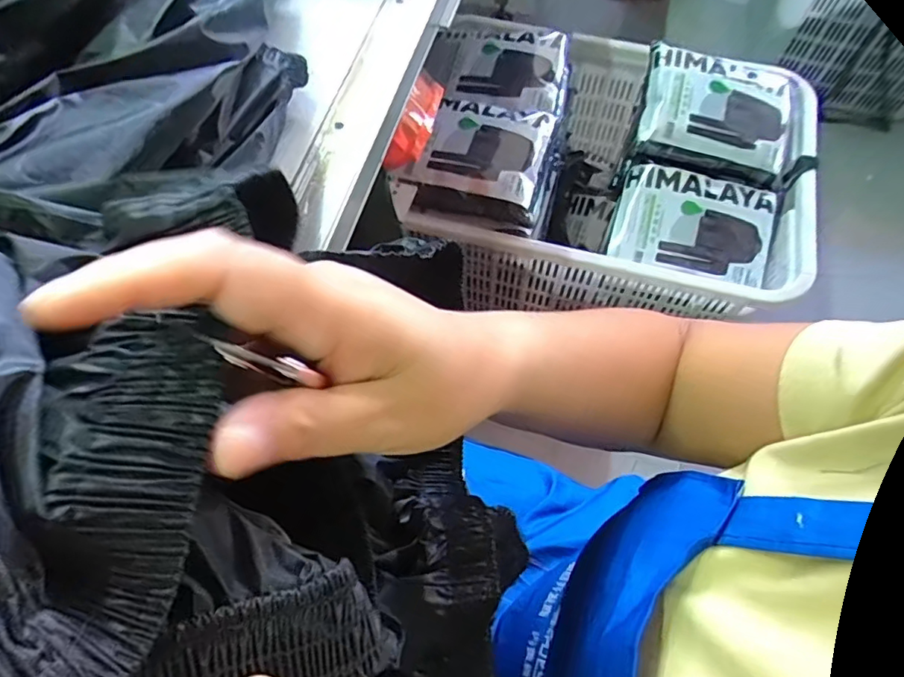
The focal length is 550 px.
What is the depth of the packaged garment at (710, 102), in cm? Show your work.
Edge pixels: (641, 97), (787, 125)
Real size ≈ 31.2 cm
Size in pixels = sqrt((787 - 641)^2 + (125 - 97)^2) = 149 px
Depth = focal length * real size / size in pixels = 550 * 31.2 / 149 = 115.2 cm
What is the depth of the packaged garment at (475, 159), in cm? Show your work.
Edge pixels: (392, 171), (543, 208)
Real size ≈ 29.6 cm
Size in pixels = sqrt((543 - 392)^2 + (208 - 171)^2) = 155 px
Depth = focal length * real size / size in pixels = 550 * 29.6 / 155 = 105.0 cm
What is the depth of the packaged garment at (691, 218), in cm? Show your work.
Edge pixels: (615, 206), (771, 239)
Real size ≈ 31.7 cm
Size in pixels = sqrt((771 - 615)^2 + (239 - 206)^2) = 159 px
Depth = focal length * real size / size in pixels = 550 * 31.7 / 159 = 109.7 cm
